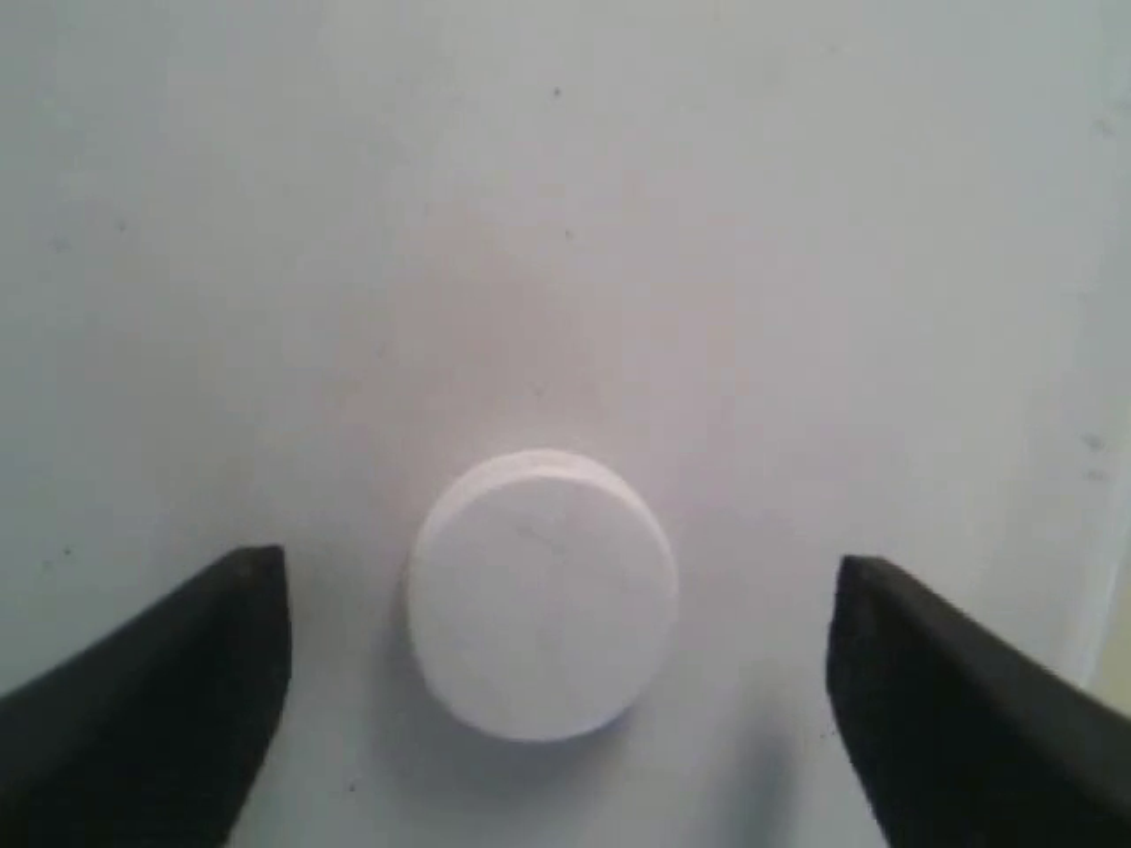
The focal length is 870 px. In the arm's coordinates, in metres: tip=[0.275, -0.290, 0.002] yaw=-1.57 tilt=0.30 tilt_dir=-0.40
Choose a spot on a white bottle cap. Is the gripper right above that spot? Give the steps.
White bottle cap: at (543, 599)
Where the gripper would land: (570, 606)
Error right in the image ≈ -0.004 m
Error up in the image ≈ 0.001 m
Image right, in the arm's axes = (cos(yaw), sin(yaw)) = (cos(-1.57), sin(-1.57)) = (0.001, -1.000)
Image up, in the arm's axes = (-sin(yaw), cos(yaw)) = (1.000, 0.001)
Move = error right · image right + error up · image up = -0.004 · (0.001, -1.000) + 0.001 · (1.000, 0.001) = (0.001, 0.004) m
Target = tip + move = (0.275, -0.290) + (0.001, 0.004) = (0.276, -0.286) m
Length of the move = √(0.001² + 0.004²) = 0.004 m
Lined up (within 0.02 m)? 0.004 < 0.02, so yes
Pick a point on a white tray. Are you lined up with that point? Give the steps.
White tray: at (532, 212)
Where the gripper would land: (570, 606)
Error right in the image ≈ -0.004 m
Error up in the image ≈ 0.056 m
Image right, in the arm's axes = (cos(yaw), sin(yaw)) = (cos(-1.57), sin(-1.57)) = (0.001, -1.000)
Image up, in the arm's axes = (-sin(yaw), cos(yaw)) = (1.000, 0.001)
Move = error right · image right + error up · image up = -0.004 · (0.001, -1.000) + 0.056 · (1.000, 0.001) = (0.056, 0.004) m
Target = tip + move = (0.275, -0.290) + (0.056, 0.004) = (0.331, -0.286) m
Length of the move = √(0.056² + 0.004²) = 0.056 m
Lined up (within 0.02 m)? 0.056 ≥ 0.02, so no
